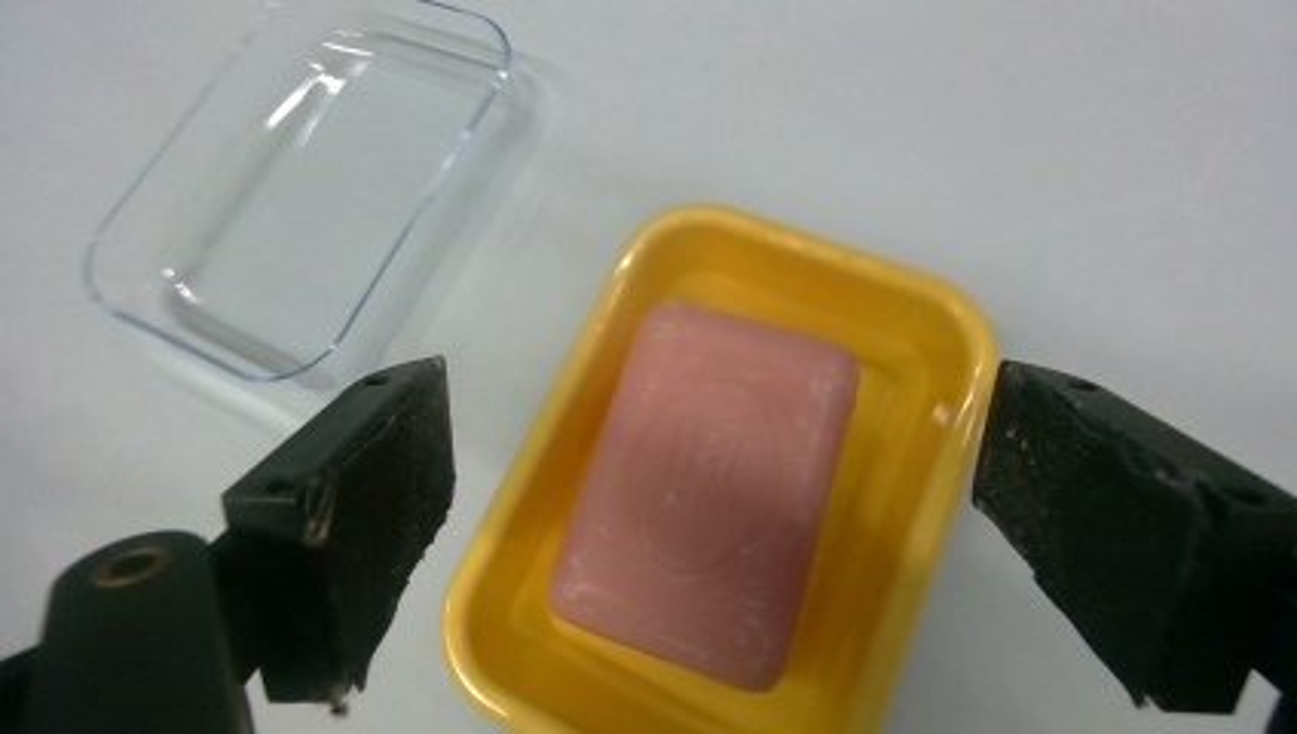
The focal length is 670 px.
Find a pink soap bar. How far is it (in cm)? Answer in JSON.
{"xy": [686, 552], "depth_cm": 13.7}
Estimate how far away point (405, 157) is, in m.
0.232
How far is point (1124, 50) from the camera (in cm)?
21.0
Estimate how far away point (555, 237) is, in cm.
21.4
